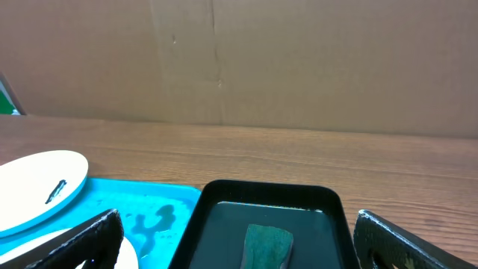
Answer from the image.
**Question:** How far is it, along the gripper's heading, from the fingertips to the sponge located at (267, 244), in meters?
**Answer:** 0.122 meters

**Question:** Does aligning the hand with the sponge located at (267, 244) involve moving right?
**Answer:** yep

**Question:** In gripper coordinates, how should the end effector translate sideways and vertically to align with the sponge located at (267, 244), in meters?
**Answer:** right: 0.033 meters, down: 0.153 meters

